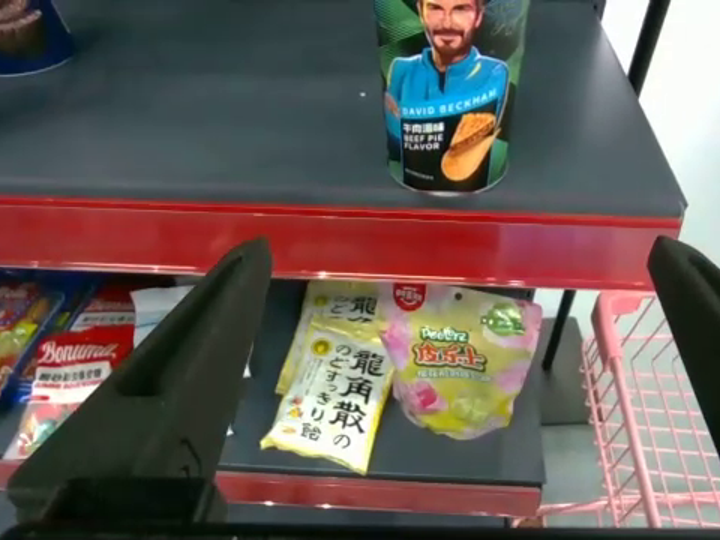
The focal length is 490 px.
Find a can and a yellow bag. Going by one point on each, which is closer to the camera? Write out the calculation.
Can: at (449, 39), depth ≈ 18.6 cm
Yellow bag: at (459, 335), depth ≈ 50.6 cm
Comparison: 18.6 < 50.6
Closer: can
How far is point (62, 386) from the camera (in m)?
0.620
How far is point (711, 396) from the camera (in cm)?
9.9
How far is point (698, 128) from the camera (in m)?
2.061
